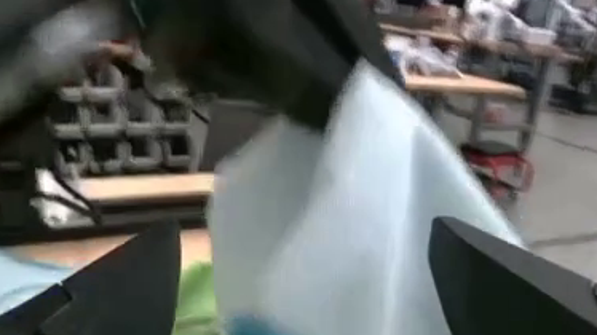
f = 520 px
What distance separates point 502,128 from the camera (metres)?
3.696 metres.
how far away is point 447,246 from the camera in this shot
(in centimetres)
10.1 centimetres.
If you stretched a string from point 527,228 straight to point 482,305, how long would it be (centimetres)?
317.0 centimetres.
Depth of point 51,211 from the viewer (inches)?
22.3 inches.
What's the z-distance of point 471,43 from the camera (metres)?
3.473 metres.
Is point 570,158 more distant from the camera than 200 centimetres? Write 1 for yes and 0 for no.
1
